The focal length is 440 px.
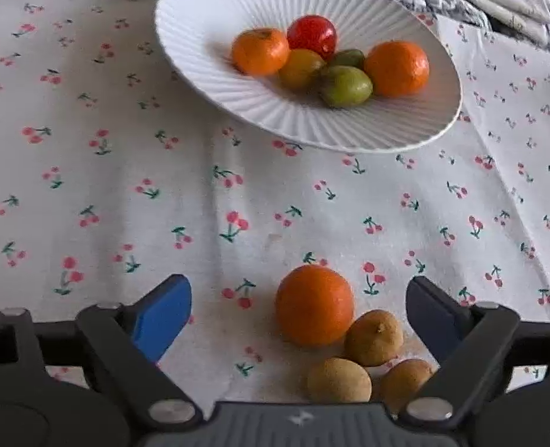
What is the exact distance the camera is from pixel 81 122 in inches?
9.13

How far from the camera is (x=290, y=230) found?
23.0 cm

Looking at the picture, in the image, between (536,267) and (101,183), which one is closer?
(101,183)

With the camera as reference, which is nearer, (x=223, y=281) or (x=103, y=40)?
(x=223, y=281)

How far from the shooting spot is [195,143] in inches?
9.48

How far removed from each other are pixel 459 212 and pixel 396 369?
130 millimetres

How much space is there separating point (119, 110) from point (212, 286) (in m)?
0.12

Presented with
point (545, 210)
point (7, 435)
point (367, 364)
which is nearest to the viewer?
point (7, 435)

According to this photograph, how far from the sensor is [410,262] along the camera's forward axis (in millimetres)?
235

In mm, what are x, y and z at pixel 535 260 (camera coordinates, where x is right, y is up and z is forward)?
(174, -29, 256)

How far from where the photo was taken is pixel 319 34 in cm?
27.6

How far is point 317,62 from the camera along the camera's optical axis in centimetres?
26.7

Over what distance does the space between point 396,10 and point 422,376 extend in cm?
28.2

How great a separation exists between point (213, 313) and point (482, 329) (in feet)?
0.43

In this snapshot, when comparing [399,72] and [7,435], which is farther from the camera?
[399,72]

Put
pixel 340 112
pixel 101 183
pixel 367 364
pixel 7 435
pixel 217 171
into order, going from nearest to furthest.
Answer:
pixel 7 435
pixel 367 364
pixel 101 183
pixel 217 171
pixel 340 112

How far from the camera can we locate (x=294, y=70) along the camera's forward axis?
266 millimetres

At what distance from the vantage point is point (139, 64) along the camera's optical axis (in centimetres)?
26.6

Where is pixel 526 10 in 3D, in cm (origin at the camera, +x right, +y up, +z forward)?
(28.7, 23.7, 39.5)

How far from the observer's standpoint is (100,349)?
81 mm

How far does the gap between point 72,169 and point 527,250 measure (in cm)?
28.5

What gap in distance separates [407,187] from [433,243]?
41 mm

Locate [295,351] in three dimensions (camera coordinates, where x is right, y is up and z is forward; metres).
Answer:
(0.009, -0.058, 0.194)
